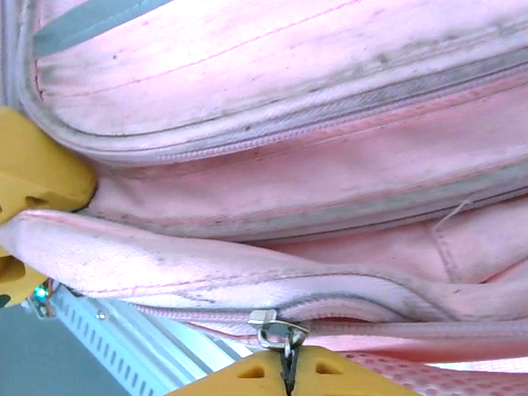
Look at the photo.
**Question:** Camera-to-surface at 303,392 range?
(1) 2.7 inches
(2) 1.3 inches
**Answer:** 1

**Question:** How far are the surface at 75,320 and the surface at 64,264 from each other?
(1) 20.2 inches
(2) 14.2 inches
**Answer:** 2

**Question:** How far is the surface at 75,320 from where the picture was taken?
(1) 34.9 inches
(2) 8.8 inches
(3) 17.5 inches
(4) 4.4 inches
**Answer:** 3

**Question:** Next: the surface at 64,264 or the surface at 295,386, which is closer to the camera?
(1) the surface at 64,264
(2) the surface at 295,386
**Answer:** 2

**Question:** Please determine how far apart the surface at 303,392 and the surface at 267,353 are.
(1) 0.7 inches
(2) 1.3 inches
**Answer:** 1

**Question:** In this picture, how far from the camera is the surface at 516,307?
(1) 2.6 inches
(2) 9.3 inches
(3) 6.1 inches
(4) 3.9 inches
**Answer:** 4

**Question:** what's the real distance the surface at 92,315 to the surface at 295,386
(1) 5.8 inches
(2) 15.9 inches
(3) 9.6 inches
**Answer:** 2

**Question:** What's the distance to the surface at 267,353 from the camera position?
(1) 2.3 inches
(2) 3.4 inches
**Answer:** 2

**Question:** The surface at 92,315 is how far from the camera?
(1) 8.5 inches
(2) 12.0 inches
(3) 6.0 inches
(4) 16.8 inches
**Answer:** 4

